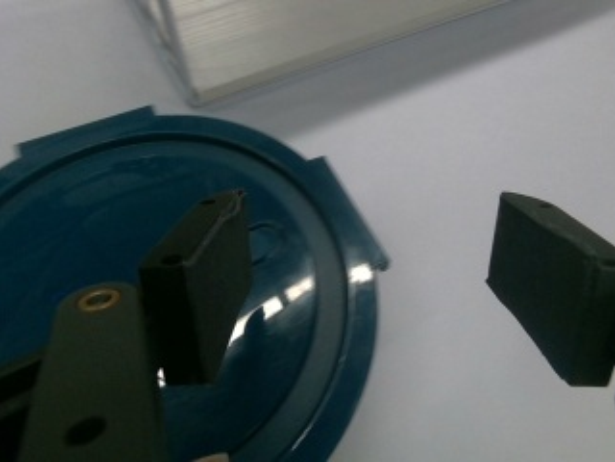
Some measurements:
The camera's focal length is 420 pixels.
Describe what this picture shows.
A gripper's dark fingers are open above a pale surface, with a round, glossy plastic lid under one finger and part of a clear or silvery object at the top.

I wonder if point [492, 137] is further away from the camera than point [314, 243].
yes

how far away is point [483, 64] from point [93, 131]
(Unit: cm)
Around 25.4 cm, point to point.

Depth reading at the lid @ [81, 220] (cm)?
15.9 cm or so.

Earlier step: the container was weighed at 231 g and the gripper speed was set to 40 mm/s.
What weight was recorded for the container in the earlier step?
The container was recorded at 231 g.

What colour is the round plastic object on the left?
Dark teal blue.

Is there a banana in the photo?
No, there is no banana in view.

